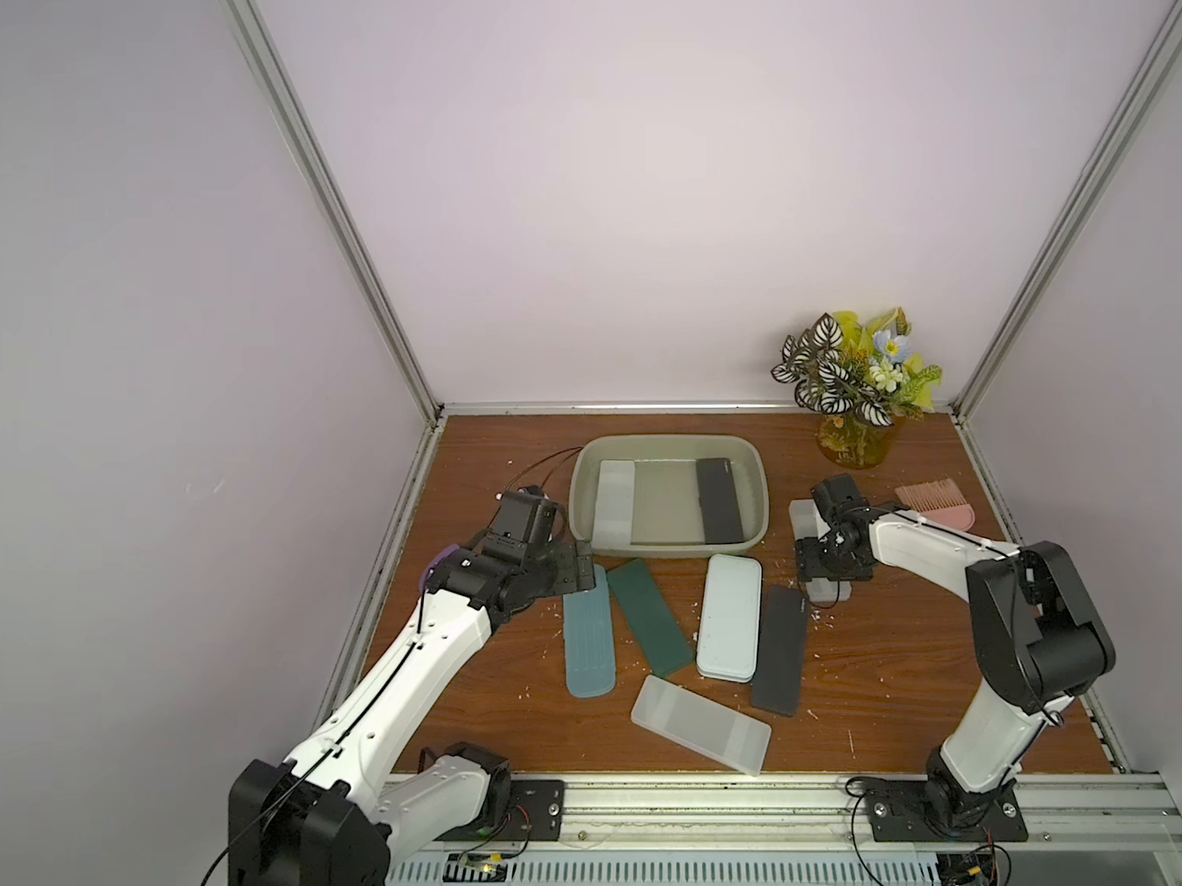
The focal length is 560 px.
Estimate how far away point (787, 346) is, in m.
1.00
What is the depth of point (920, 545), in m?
0.61
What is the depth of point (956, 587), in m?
0.57
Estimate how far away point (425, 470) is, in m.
1.16
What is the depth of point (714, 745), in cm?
78.7
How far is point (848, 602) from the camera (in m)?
0.94
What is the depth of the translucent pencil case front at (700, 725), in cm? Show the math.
Edges: (634, 696), (766, 754)
Actual size ≈ 20.2 cm
Size in the image = √((766 - 634)² + (754 - 696)²) = 144 px
Distance from the camera = focal length × actual size / size in the image = 560 × 20.2 / 144 = 78.6 cm
